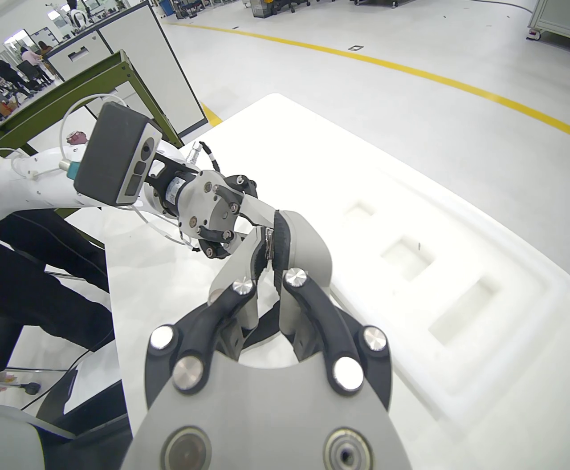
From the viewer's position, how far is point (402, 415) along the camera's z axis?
21.6 cm

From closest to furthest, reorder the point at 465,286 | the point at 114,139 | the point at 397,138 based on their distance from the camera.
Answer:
the point at 114,139, the point at 465,286, the point at 397,138

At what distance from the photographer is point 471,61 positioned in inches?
59.74

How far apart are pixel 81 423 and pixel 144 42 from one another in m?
1.91

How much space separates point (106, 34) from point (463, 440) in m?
2.09

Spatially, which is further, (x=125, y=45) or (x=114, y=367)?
(x=125, y=45)

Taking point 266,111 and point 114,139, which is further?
point 266,111

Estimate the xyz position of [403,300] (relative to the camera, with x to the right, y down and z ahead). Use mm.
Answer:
(148, 84, 243)

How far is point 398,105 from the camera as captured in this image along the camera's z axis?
1.43m

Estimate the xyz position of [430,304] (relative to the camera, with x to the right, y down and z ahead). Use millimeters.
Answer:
(174, 86, 234)

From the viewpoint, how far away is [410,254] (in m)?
0.27

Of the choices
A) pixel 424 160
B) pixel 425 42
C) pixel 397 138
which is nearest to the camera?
pixel 424 160

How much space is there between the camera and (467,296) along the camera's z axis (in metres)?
0.23

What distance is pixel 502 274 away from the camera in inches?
8.86

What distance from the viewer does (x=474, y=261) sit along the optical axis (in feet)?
0.79

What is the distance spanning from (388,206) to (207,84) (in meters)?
2.73

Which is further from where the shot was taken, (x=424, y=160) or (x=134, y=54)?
(x=134, y=54)

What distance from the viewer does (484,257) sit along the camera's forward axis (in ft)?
0.79

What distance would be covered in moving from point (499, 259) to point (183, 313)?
44.6 cm

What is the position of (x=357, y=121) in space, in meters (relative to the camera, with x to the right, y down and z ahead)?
(0.552, -0.742, 1.437)

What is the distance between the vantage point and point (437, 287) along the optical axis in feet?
0.79

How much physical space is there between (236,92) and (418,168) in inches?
71.14

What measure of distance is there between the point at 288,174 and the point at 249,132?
8.16 inches
